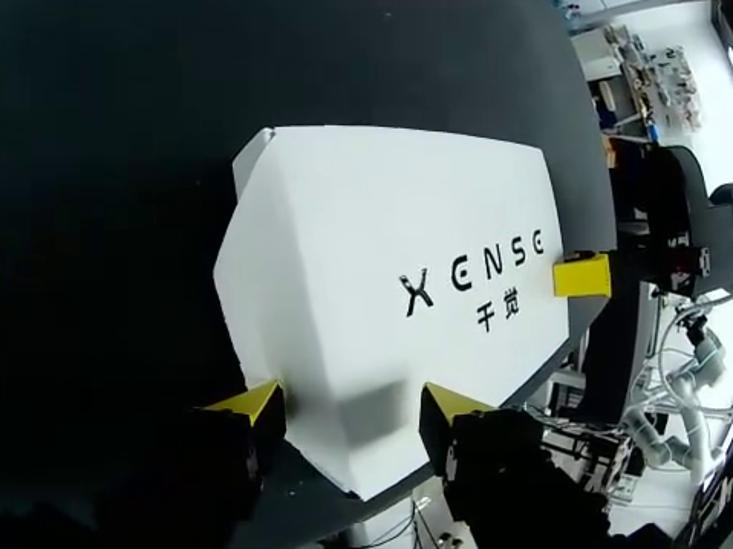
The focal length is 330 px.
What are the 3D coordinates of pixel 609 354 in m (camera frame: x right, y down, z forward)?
(0.903, 0.295, 0.921)

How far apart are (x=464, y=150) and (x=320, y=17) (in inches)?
4.40

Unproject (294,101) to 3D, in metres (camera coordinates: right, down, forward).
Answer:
(-0.033, -0.081, 0.133)

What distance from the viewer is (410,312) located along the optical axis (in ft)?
0.37

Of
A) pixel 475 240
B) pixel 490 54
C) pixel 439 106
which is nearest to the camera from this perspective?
pixel 475 240

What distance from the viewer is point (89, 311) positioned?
0.288ft

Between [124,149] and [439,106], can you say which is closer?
[124,149]

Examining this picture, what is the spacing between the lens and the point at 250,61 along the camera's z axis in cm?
11.9

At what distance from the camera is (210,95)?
0.11 m

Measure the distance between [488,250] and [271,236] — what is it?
9.7cm

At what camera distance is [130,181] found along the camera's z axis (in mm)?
96

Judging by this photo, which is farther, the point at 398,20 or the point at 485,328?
the point at 398,20

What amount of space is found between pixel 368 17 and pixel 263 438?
22.4cm

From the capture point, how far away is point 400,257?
4.27 inches

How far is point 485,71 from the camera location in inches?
8.80

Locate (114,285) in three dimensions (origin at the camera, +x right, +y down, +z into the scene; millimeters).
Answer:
(-94, 4, 94)

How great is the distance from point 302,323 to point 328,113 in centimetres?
10.5

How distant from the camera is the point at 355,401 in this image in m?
0.10

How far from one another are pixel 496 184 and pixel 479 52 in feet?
0.54

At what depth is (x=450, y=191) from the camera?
4.91 inches

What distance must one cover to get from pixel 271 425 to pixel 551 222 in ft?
0.69

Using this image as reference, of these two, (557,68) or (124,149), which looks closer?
(124,149)

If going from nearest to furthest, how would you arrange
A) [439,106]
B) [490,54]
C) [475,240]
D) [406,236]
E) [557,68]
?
[406,236]
[475,240]
[439,106]
[490,54]
[557,68]
